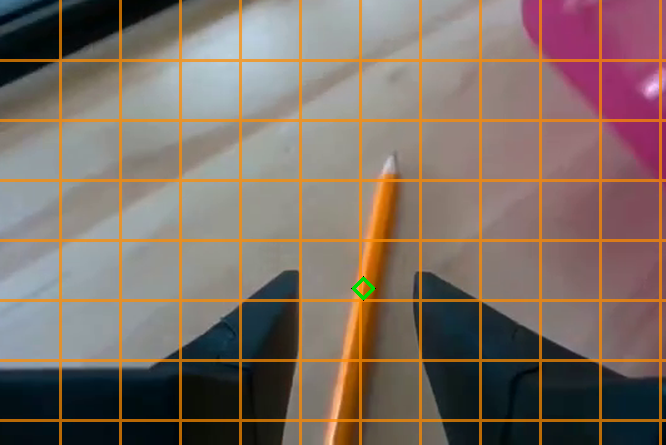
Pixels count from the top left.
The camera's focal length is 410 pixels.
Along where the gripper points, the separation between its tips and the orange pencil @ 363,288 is 2.4 centimetres.
